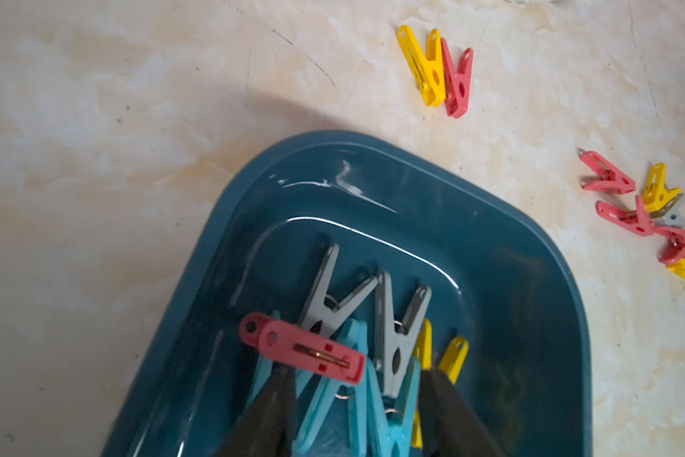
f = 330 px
dist the light blue clothespin at [348, 335] to the red clothespin at [289, 345] (mm) = 40
the red clothespin at [289, 345] measured length (mm) = 58
the red clothespin at [289, 345] depth value (mm) = 124
measured depth of the light blue clothespin at [348, 335] (mm) = 157
